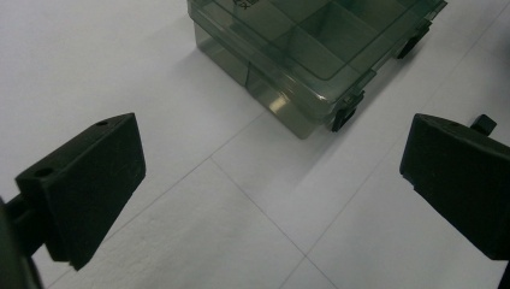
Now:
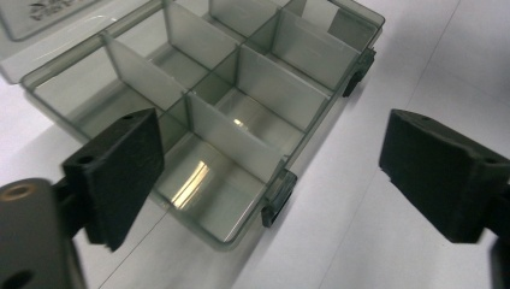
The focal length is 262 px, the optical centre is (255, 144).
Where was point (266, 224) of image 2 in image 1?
[335, 127]
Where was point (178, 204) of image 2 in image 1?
[272, 107]
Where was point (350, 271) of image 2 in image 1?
[391, 173]
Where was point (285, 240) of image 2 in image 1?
[345, 144]
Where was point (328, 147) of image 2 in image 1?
[383, 91]
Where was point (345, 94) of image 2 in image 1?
[400, 56]
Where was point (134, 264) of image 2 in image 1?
[242, 138]
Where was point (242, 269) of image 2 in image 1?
[314, 155]
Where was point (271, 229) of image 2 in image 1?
[337, 134]
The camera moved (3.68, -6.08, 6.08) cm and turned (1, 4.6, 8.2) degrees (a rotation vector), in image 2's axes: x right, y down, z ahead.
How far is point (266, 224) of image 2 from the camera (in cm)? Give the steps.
In image 1: (335, 127)
Lens distortion: small
With the camera's turn undone = (335, 127) rotated by (-1, -4.6, -8.2) degrees = (310, 122)
Parallax in y = 122 - 224 = -102 px
Pixels from centre = 122 - 144 = -22 px
Depth = (focal length * move down - pixels from centre * move ahead) / parallax = (262 * (-6.08) - (-22) * 6.08) / (-102) = (-1592.96 - (-133.76)) / (-102) = -1459.2 / (-102) = 14.3 cm
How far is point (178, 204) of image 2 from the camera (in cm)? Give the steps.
In image 1: (272, 107)
Lens distortion: small
With the camera's turn undone = (272, 107) rotated by (-1, -4.6, -8.2) degrees = (246, 111)
Parallax in y = 111 - 204 = -93 px
Pixels from centre = 111 - 144 = -33 px
Depth = (focal length * move down - pixels from centre * move ahead) / parallax = (262 * (-6.08) - (-33) * 6.08) / (-93) = (-1592.96 - (-200.64)) / (-93) = -1392.32 / (-93) = 15.0 cm
